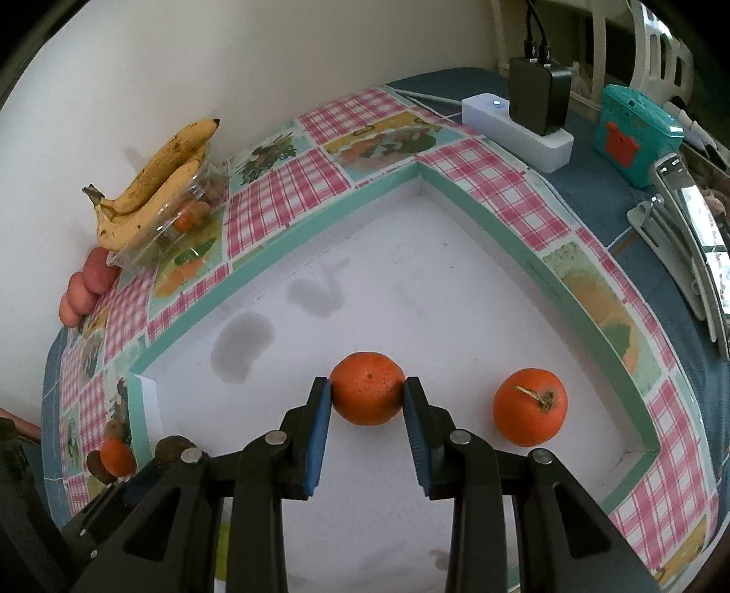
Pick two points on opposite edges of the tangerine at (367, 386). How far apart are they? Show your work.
Real size ≈ 3.4 cm
Edge pixels: (366, 426), (368, 352)
Apparent size = √((368 - 366)² + (426 - 352)²) = 74 px
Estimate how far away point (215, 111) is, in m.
0.286
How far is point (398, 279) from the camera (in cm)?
17.1
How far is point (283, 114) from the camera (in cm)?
33.1
